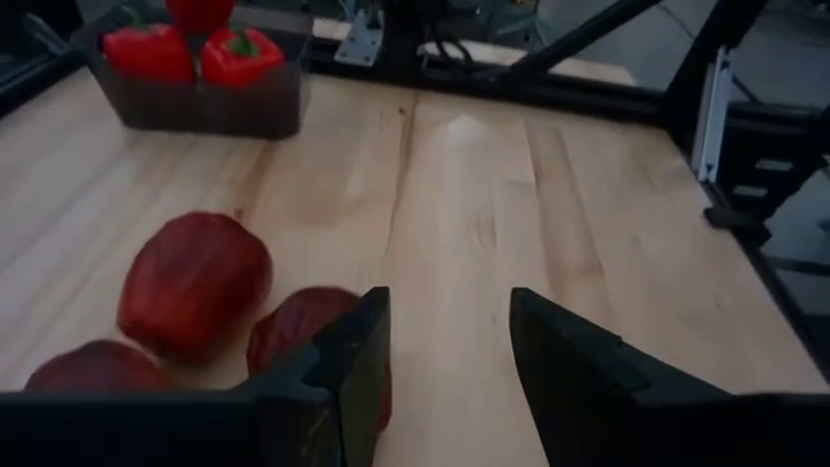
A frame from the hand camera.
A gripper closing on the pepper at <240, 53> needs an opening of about 7 cm.
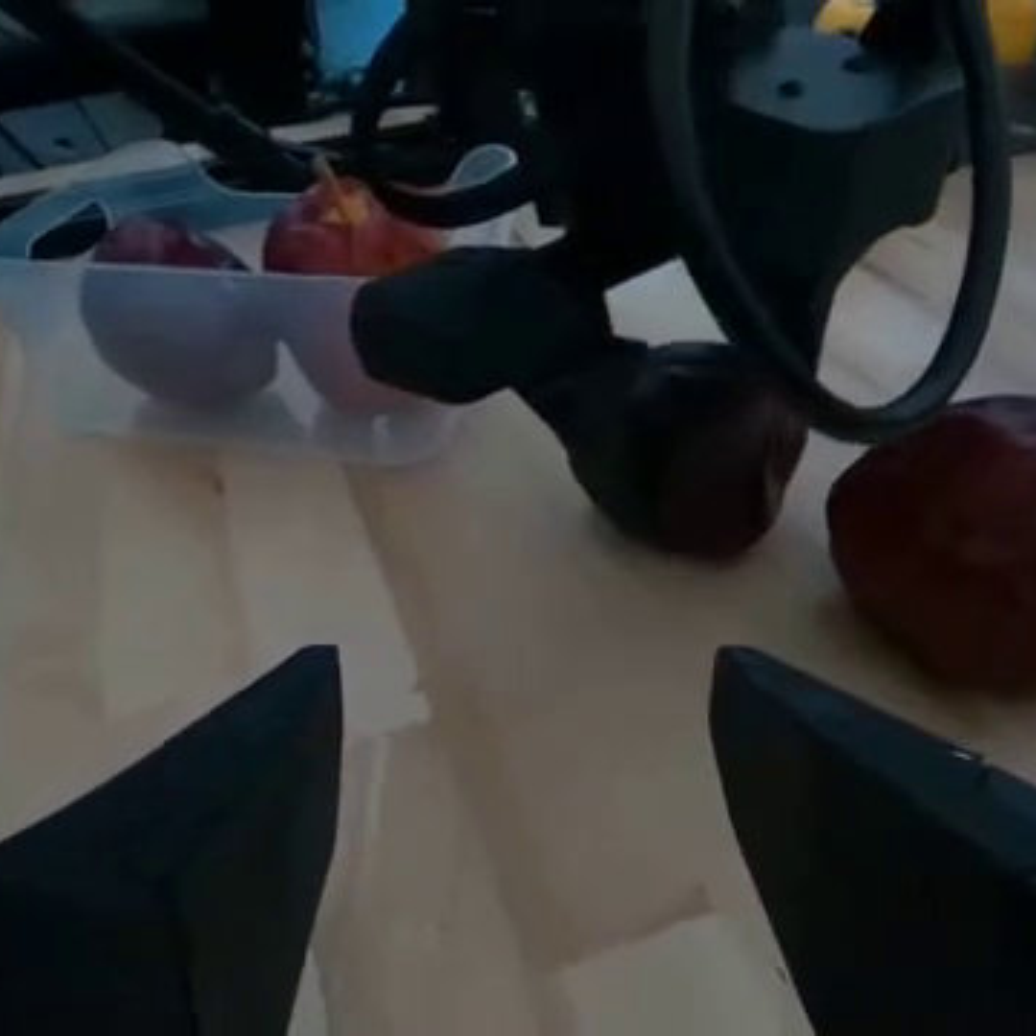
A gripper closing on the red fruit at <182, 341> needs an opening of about 8 cm.
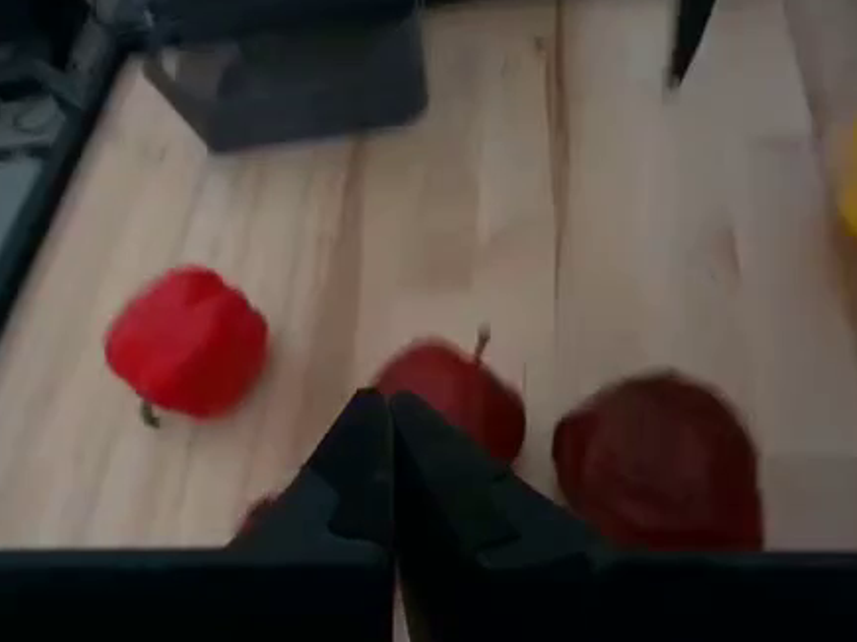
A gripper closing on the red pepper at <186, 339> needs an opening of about 8 cm.
